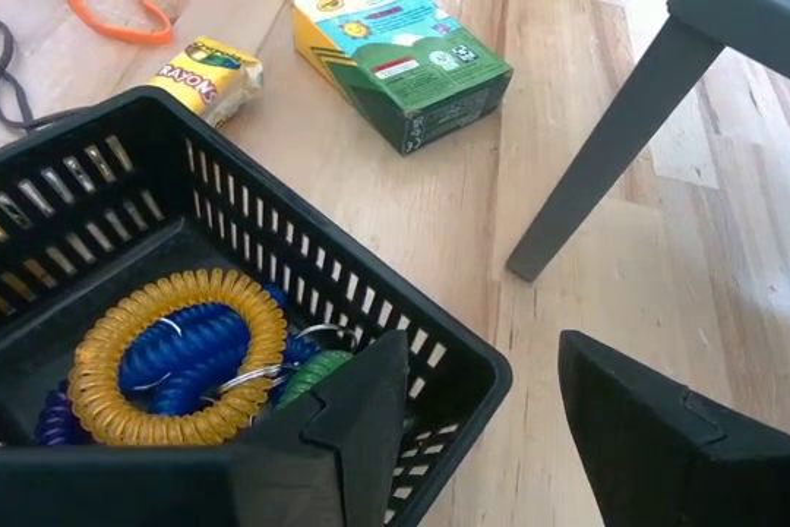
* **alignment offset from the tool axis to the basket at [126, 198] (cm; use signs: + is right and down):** (-12.6, -1.9)
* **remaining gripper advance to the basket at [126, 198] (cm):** 7.2
